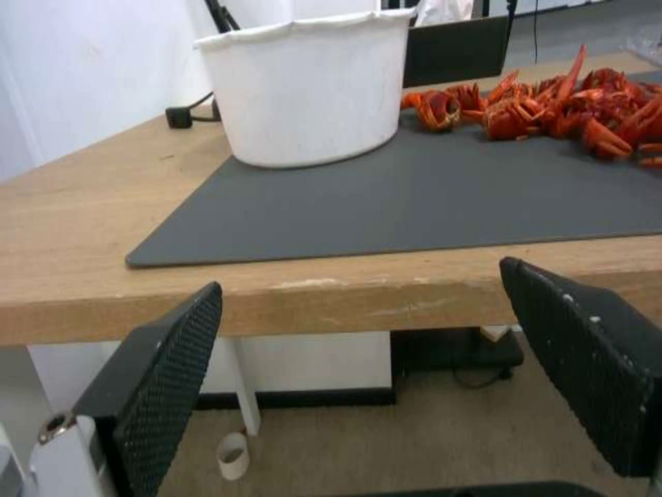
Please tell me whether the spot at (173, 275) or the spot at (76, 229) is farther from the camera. The spot at (76, 229).
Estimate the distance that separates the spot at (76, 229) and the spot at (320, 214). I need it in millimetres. 210 mm.
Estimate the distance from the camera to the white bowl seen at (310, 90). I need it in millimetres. 276 mm.
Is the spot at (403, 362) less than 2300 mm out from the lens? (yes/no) Yes.
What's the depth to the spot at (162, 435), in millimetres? 82 mm.
